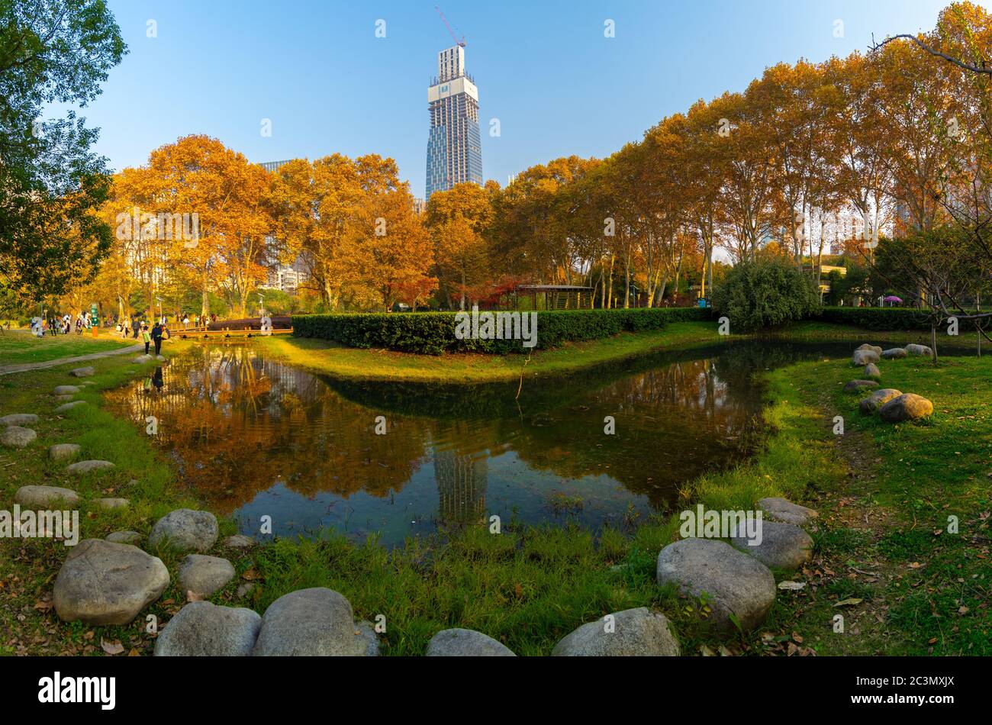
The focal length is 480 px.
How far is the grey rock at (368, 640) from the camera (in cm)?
396.6
